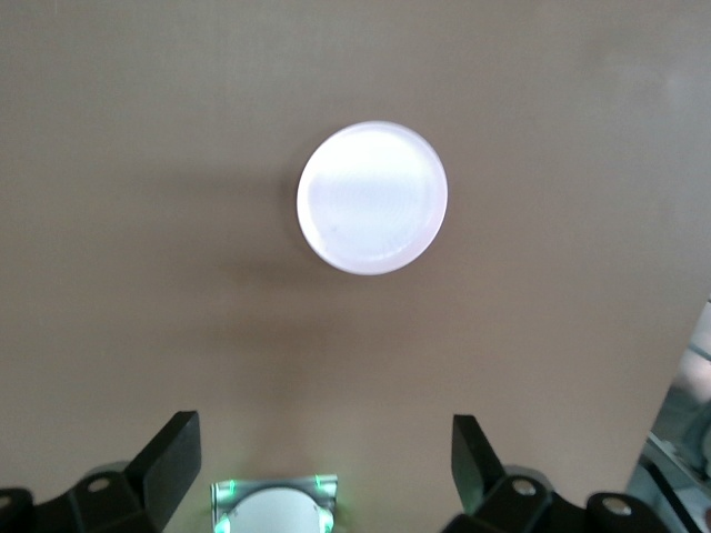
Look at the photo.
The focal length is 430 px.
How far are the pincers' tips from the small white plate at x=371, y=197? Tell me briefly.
Approximately 15.8 inches.
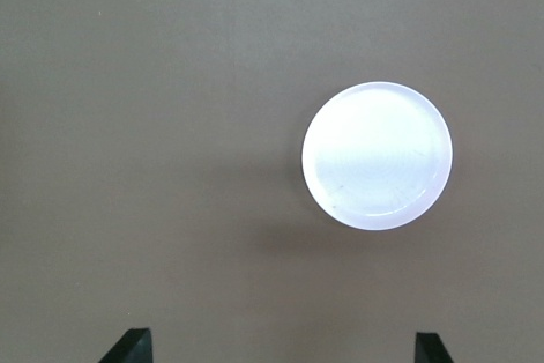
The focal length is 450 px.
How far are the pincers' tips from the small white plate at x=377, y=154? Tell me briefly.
Approximately 16.6 inches.
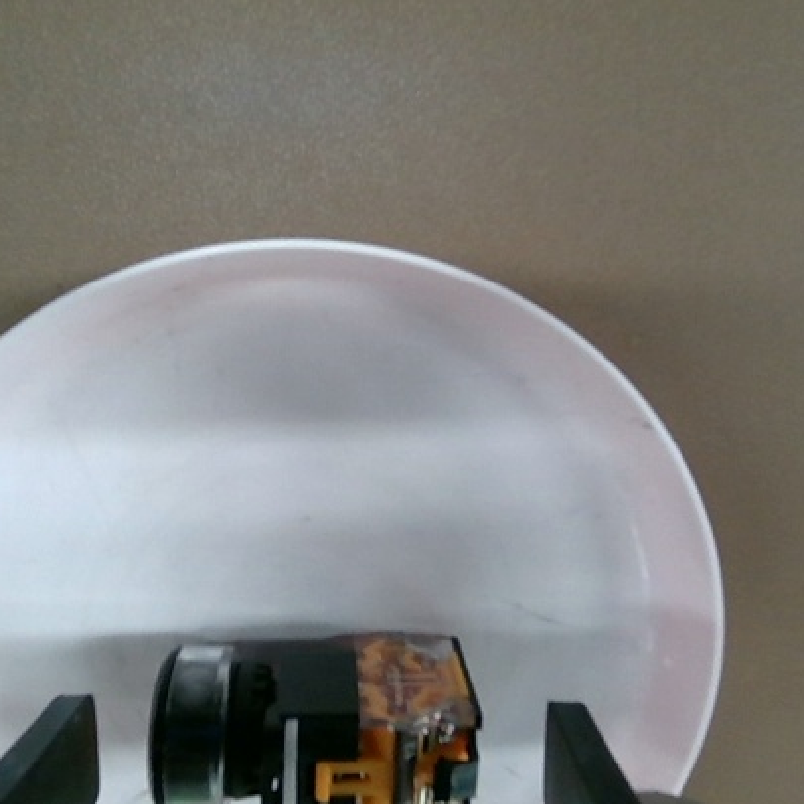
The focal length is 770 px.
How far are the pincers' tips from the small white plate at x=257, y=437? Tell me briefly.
Approximately 2.5 inches.
